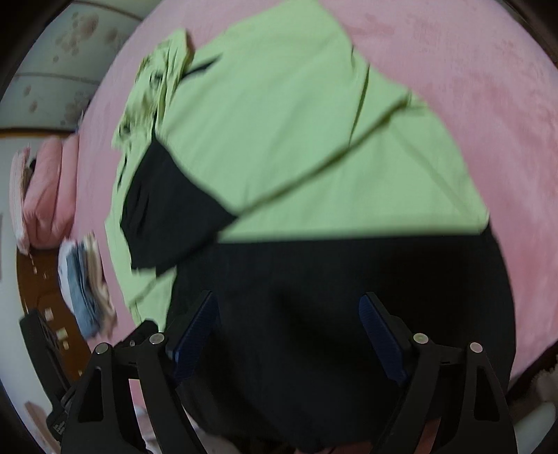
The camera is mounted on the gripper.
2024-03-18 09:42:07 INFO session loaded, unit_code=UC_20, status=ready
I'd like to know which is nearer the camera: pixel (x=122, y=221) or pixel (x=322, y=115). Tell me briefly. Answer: Pixel (x=322, y=115), I think.
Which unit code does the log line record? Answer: UC_20
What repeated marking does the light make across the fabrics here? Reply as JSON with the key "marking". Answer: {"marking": "rows of small pale spots"}
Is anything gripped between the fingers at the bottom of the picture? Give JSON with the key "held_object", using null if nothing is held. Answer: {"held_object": null}
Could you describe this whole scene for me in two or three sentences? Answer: A light green and black piece of cloth, which looks like a garment, is spread out on a pink surface. Dark robot gripper parts reach in from the bottom and the left edge. Some pink soft items and a blue folded cloth sit off to the left.
